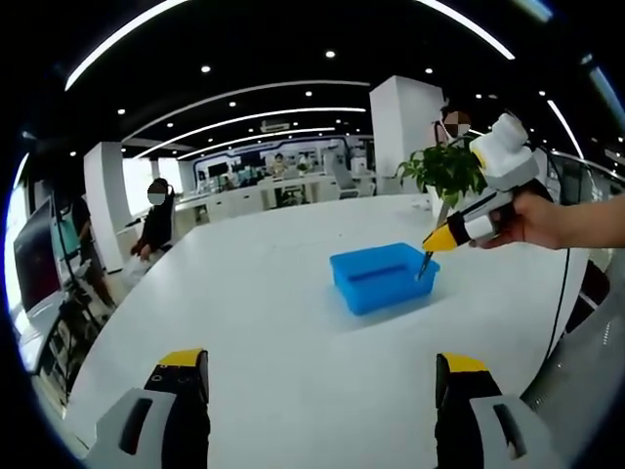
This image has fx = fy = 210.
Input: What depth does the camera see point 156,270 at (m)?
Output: 0.535 m.
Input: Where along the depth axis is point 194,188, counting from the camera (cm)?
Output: 465.2 cm.
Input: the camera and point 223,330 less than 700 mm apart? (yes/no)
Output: Yes.
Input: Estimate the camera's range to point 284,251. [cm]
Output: 56.5 cm.
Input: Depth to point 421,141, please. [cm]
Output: 250.3 cm.
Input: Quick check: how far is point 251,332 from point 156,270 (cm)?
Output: 52.6 cm.
